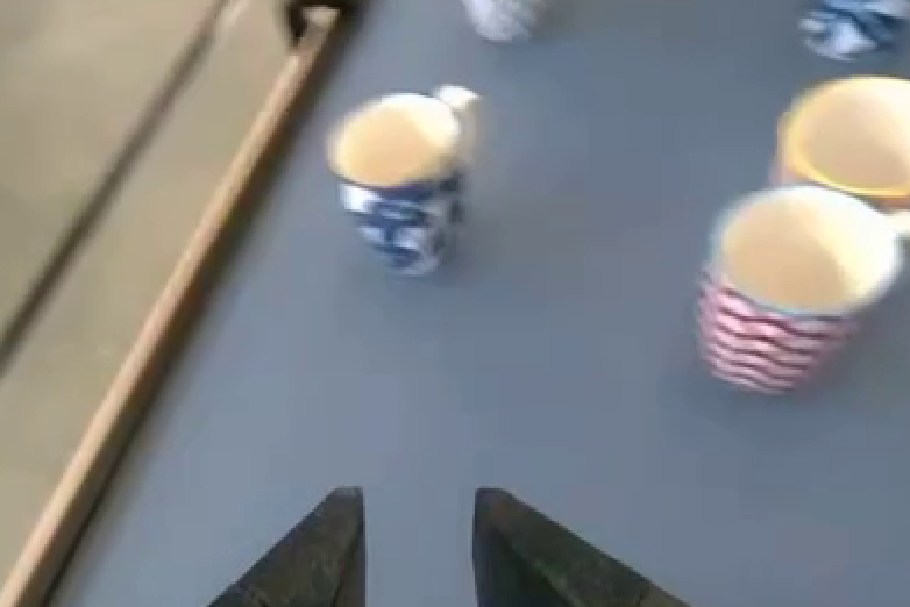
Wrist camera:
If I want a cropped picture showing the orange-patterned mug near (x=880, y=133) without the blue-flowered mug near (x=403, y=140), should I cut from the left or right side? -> left
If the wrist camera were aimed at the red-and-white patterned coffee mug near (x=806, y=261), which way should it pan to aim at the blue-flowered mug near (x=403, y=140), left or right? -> left
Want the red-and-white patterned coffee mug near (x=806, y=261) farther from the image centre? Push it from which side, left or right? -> left
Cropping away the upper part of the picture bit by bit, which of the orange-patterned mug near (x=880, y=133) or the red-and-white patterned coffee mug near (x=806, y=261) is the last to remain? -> the red-and-white patterned coffee mug
